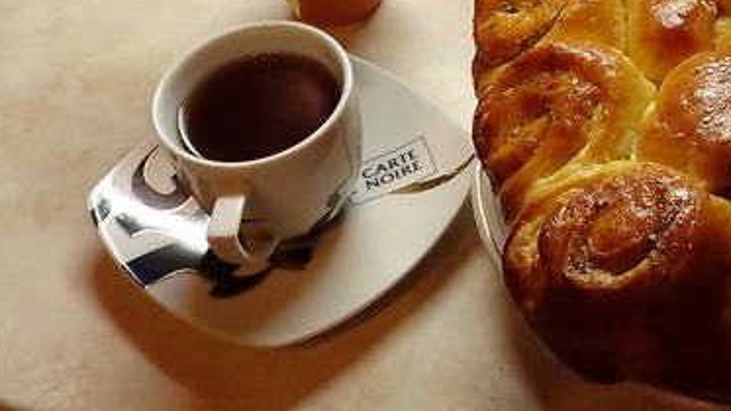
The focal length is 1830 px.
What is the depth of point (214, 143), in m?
0.699
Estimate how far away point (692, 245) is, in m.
0.606
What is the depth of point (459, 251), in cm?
72.8
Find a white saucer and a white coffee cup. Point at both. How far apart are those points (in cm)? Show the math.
White saucer: pixel (308, 261), depth: about 71.5 cm
White coffee cup: pixel (275, 175), depth: about 67.7 cm
Difference across the image: about 3.7 cm
Depth difference = 71.5 - 67.7 = 3.8 cm
Total distance = sqrt(difference across the image^2 + depth difference^2) = sqrt(3.7^2 + 3.8^2) = 5.3 cm
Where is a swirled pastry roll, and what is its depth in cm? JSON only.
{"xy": [641, 278], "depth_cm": 60.4}
